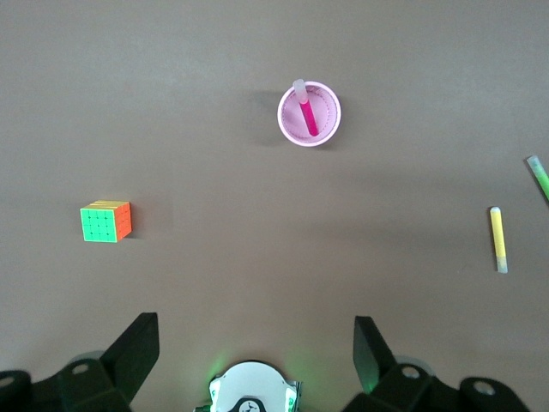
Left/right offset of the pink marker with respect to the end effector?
4.2 cm right
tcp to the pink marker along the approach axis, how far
31.0 cm
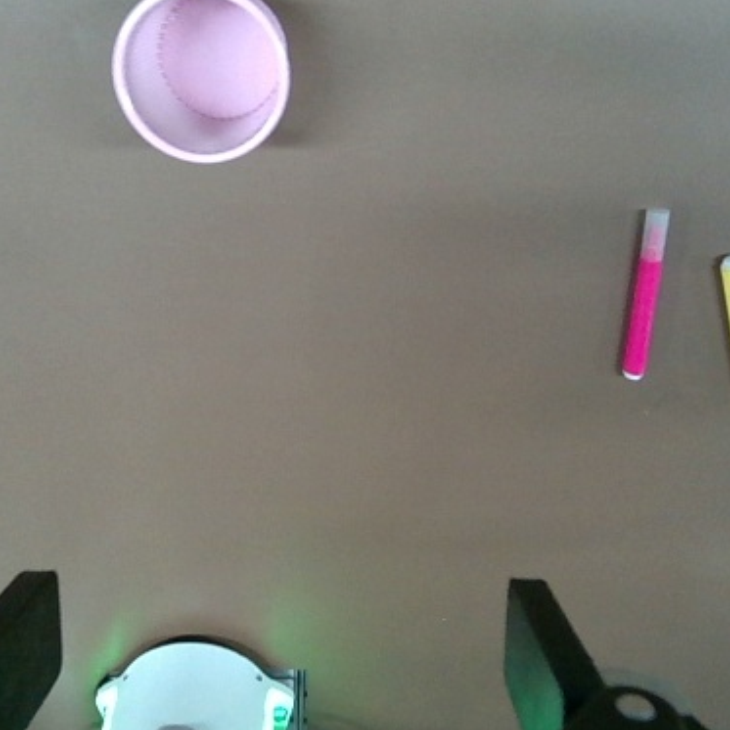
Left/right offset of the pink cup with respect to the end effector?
7.1 cm left
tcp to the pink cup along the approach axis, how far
32.8 cm
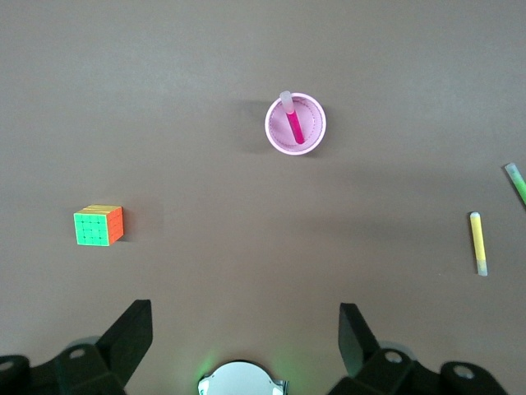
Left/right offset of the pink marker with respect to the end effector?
3.8 cm right
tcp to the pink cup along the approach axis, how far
34.9 cm
